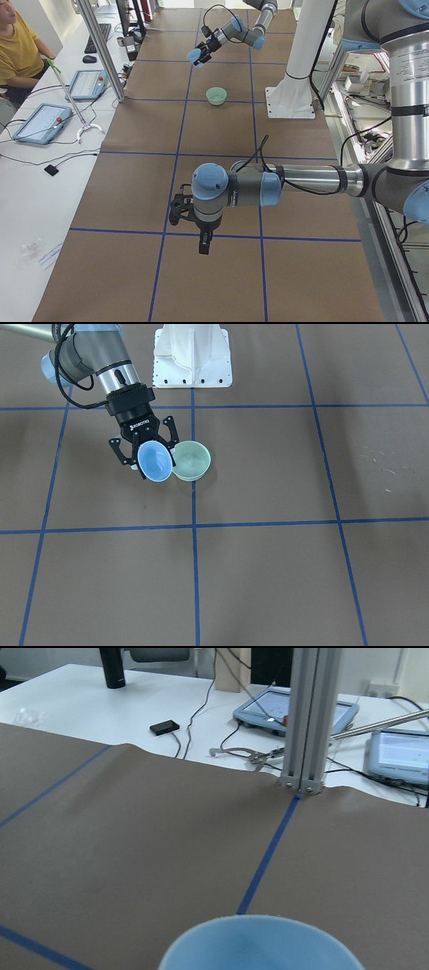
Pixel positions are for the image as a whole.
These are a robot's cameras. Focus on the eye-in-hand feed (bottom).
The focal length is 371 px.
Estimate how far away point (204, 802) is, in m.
0.594
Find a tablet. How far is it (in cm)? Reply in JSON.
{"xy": [423, 754], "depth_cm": 81.5}
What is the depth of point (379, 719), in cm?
100.4
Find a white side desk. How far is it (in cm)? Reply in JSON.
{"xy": [69, 690], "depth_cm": 119.7}
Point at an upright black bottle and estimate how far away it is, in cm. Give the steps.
Pixel: (110, 653)
Endpoints: (99, 654), (121, 650)
Span in the image = √((121 - 99)² + (654 - 650)²) = 22 px
Physical span ≈ 6.5 cm
Distance from the camera = focal length · physical span / span in the image = 371 · 6.5 / 22 = 109.6 cm
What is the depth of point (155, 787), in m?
0.634
